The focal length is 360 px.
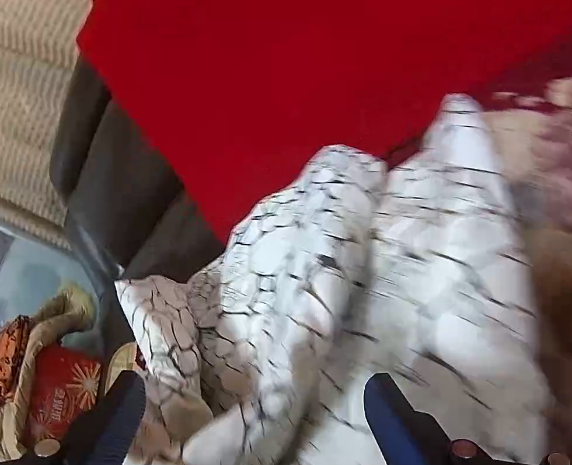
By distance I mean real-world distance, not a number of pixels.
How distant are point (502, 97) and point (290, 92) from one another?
0.24 meters

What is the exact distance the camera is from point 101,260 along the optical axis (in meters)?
1.00

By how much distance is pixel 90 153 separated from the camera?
690mm

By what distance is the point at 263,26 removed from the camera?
1.266ft

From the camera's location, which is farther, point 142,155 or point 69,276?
point 69,276

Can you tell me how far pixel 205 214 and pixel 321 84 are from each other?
0.870 ft

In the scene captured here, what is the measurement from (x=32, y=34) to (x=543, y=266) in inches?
40.94

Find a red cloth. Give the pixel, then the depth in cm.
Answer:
(349, 0), 32.5 cm

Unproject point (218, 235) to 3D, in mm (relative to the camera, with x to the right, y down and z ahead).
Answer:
(-103, 4, 543)

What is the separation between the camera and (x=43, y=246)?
1139 mm

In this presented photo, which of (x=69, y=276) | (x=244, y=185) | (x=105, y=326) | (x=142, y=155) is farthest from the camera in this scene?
(x=69, y=276)

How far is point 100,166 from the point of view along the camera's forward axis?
683mm

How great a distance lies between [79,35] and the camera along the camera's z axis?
1.709 ft

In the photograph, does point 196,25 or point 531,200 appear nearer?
point 531,200

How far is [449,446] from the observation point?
69 millimetres

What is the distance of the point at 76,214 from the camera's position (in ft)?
2.76

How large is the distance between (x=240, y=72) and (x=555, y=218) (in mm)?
383

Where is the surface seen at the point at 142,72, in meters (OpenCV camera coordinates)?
(-0.213, -0.255, 0.487)
